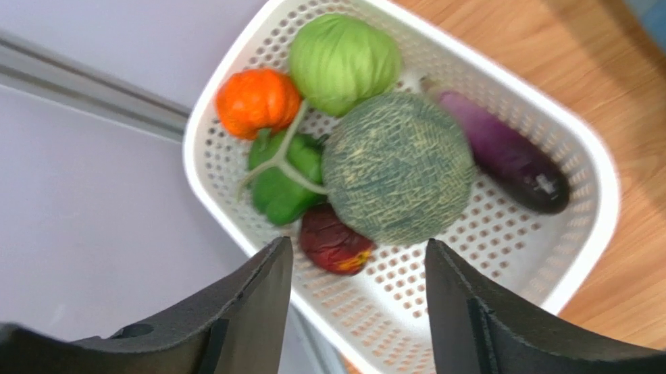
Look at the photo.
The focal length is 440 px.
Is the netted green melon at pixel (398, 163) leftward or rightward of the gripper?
right
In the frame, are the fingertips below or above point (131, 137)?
below
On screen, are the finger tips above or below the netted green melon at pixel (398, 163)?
below
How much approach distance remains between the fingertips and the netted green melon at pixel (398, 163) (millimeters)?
138
